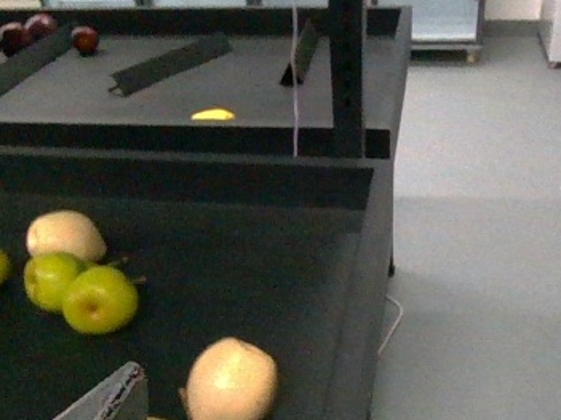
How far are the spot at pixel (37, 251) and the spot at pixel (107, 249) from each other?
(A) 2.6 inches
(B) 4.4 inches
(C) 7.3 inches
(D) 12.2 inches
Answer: B
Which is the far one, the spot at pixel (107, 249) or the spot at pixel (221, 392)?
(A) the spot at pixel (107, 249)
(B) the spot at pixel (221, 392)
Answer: A
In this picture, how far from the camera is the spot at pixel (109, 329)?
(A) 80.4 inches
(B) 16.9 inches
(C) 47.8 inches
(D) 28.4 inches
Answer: D
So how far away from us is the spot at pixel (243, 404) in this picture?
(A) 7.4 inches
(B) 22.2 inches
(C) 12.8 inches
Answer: B
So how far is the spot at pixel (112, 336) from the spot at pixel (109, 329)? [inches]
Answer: 0.4 inches.
